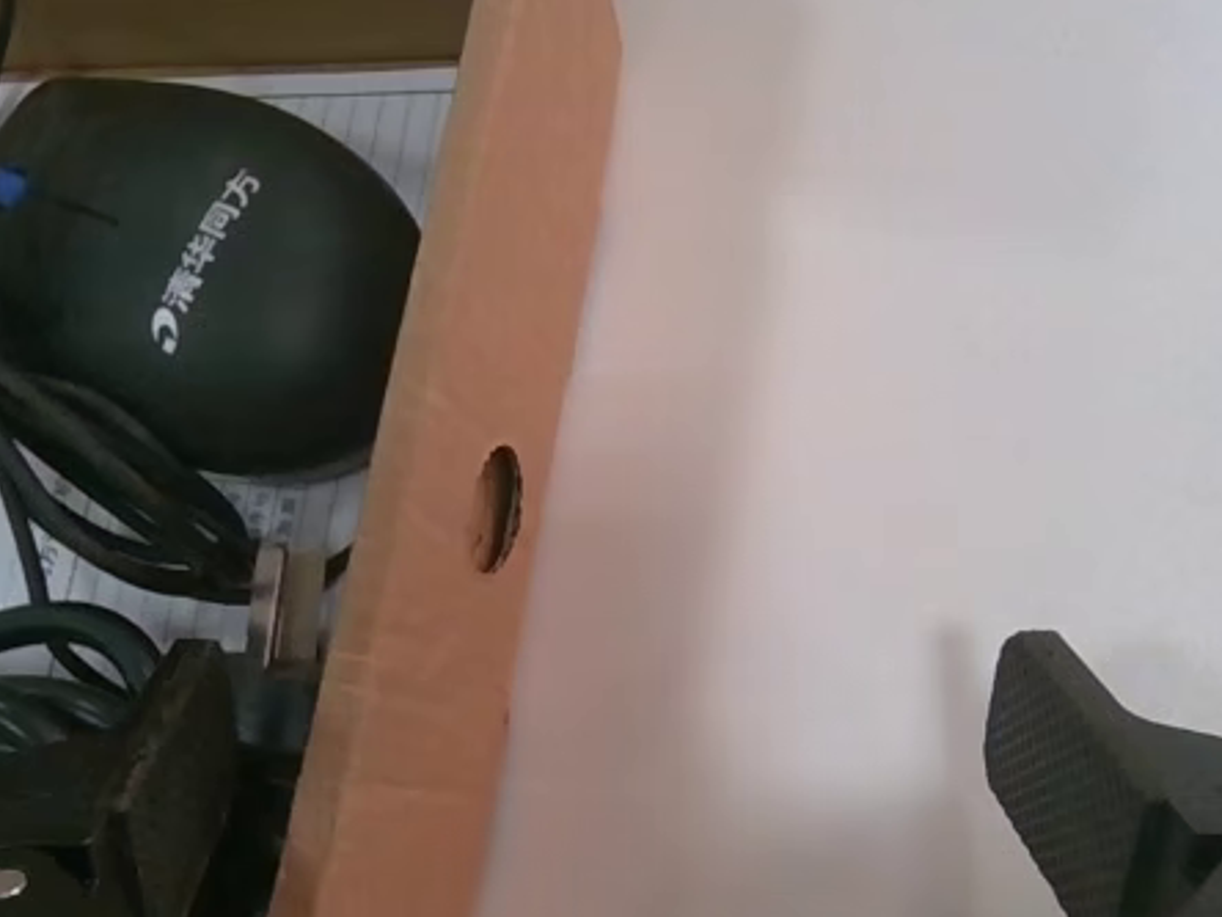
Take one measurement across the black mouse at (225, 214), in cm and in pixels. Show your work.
Real size ~ 5.4 cm
Edge pixels: (116, 399), (286, 112)
Size in pixels = sqrt((286 - 116)**2 + (399 - 112)**2) = 334 px
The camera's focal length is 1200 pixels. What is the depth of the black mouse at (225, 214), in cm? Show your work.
Depth = focal length * real size / size in pixels = 1200 * 5.4 / 334 = 19.4 cm
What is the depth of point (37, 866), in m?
0.10
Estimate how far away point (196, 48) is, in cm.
22.7
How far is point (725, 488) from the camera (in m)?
0.19
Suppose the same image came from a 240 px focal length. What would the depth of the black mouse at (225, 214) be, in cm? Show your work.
Depth = focal length * real size / size in pixels = 240 * 5.4 / 334 = 3.9 cm
